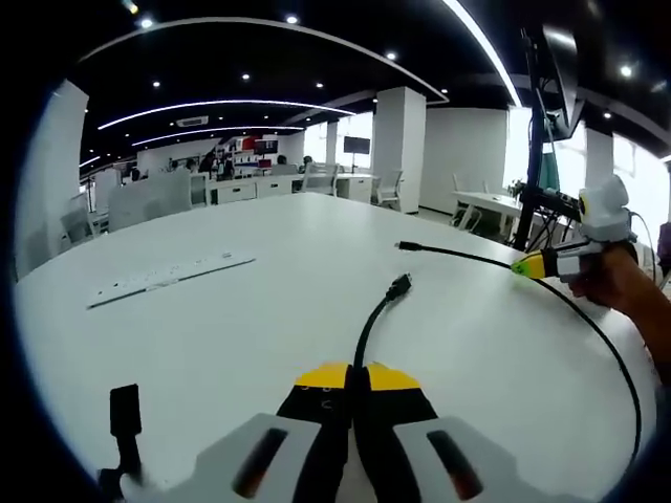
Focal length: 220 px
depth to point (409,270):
0.9 feet
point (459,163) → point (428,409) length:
16.7 feet
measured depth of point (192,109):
11.0 feet
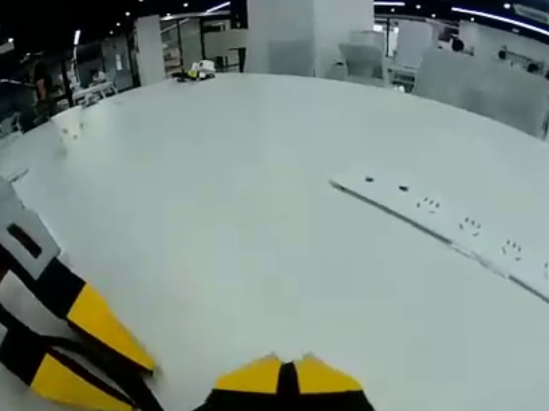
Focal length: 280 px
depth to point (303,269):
0.6 feet
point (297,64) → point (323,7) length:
2.1 feet
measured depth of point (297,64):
8.0 feet
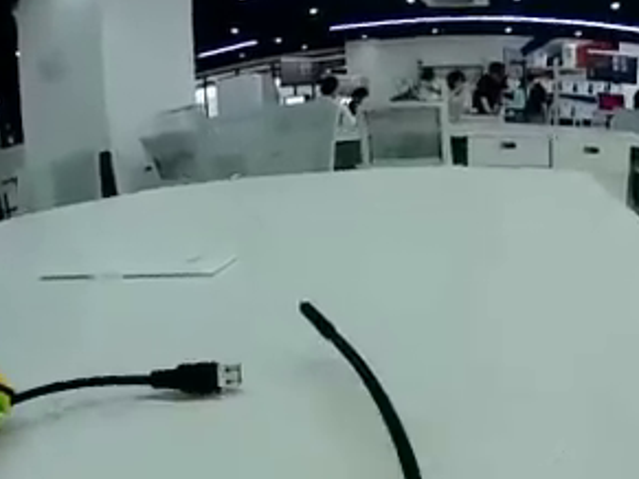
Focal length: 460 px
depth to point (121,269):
1.6 feet
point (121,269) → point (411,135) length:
6.2 feet
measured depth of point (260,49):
21.1 feet
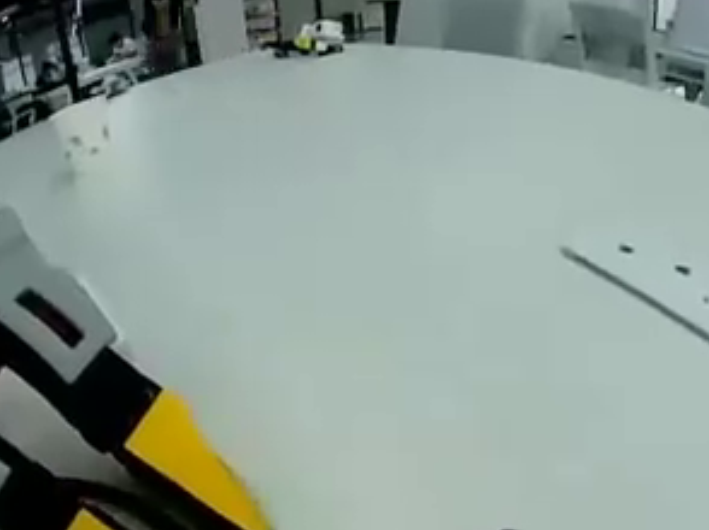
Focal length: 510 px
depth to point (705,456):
0.4 feet
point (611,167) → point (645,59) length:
6.8 feet
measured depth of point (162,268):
1.0 feet
